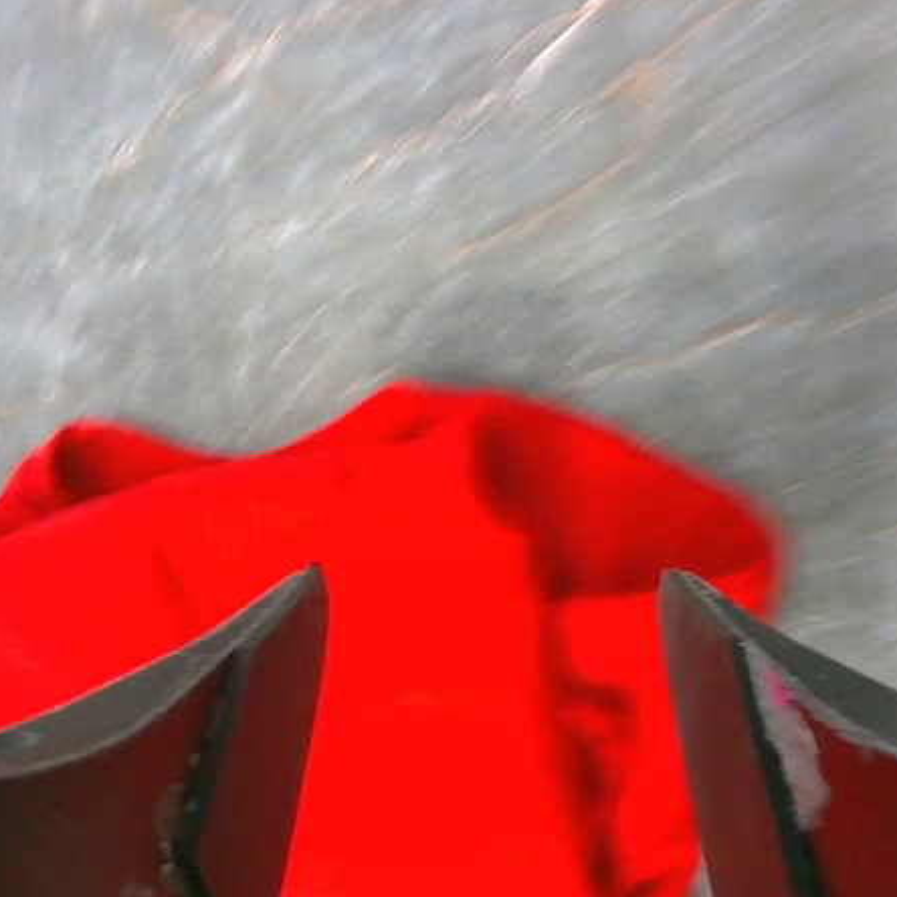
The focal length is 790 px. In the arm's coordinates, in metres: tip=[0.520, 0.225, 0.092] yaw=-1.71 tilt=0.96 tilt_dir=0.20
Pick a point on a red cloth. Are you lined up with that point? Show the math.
Red cloth: at (495, 813)
Spot straight below the gripper: (590, 566)
Error right in the image ≈ -0.025 m
Error up in the image ≈ -0.065 m
Image right, in the arm's axes = (cos(yaw), sin(yaw)) = (cos(-1.71), sin(-1.71)) = (-0.139, -0.990)
Image up, in the arm's axes = (-sin(yaw), cos(yaw)) = (0.990, -0.139)
Move = error right × image right + error up × image up = -0.025 × (-0.139, -0.990) + (-0.065) × (0.990, -0.139) = (-0.061, 0.034) m
Target = tip + move = (0.520, 0.225) + (-0.061, 0.034) = (0.459, 0.259) m
Length of the move = √((-0.061)² + 0.034²) = 0.070 m
Lined up (within 0.02 m)? 0.070 ≥ 0.02, so no
